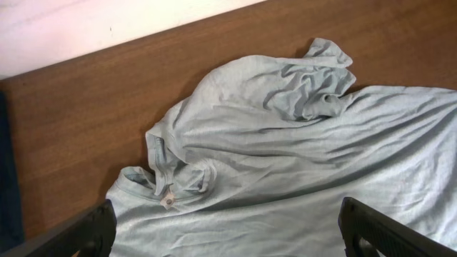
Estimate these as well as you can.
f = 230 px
Operator: For the navy garment at (11, 230), what's the left/right correction for the gripper?
(A) left 10.0 inches
(B) right 10.0 inches
Robot: A
Operator: Along the direction of approach, how far does the navy garment at (11, 230) lie ahead of the tips?
(A) 4.6 inches
(B) 8.0 inches
(C) 2.7 inches
Robot: A
